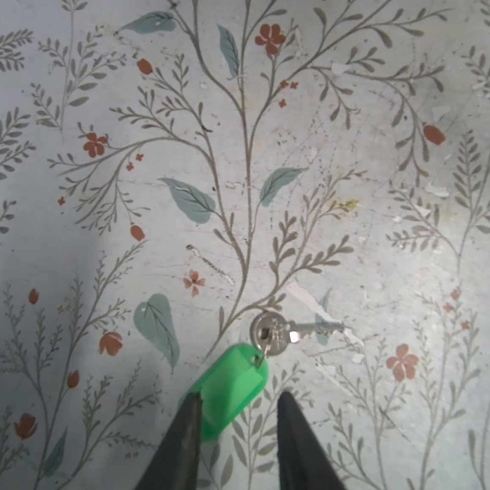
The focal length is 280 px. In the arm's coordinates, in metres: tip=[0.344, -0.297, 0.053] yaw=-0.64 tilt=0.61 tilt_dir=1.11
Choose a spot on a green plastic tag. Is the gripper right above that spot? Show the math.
Green plastic tag: at (228, 394)
Where the gripper would land: (244, 377)
Offset right in the image ≈ -0.007 m
Offset up in the image ≈ -0.007 m
Image right, in the arm's axes = (cos(yaw), sin(yaw)) = (cos(-0.64), sin(-0.64)) = (0.802, -0.597)
Image up, in the arm's axes = (-sin(yaw), cos(yaw)) = (0.597, 0.802)
Move = offset right × image right + offset up × image up = -0.007 × (0.802, -0.597) + (-0.007) × (0.597, 0.802) = (-0.010, -0.001) m
Target = tip + move = (0.344, -0.297) + (-0.010, -0.001) = (0.334, -0.298) m
Length of the move = √((-0.010)² + (-0.001)²) = 0.010 m
Lined up (within 0.02 m)? 0.010 < 0.02, so yes
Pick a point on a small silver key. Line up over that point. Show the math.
Small silver key: at (277, 337)
Where the gripper would land: (244, 377)
Offset right in the image ≈ 0.015 m
Offset up in the image ≈ 0.016 m
Image right, in the arm's axes = (cos(yaw), sin(yaw)) = (cos(-0.64), sin(-0.64)) = (0.802, -0.597)
Image up, in the arm's axes = (-sin(yaw), cos(yaw)) = (0.597, 0.802)
Move = offset right × image right + offset up × image up = 0.015 × (0.802, -0.597) + 0.016 × (0.597, 0.802) = (0.022, 0.004) m
Target = tip + move = (0.344, -0.297) + (0.022, 0.004) = (0.366, -0.293) m
Length of the move = √(0.022² + 0.004²) = 0.022 m
Lined up before the move (within 0.02 m)? 0.022 ≥ 0.02, so no
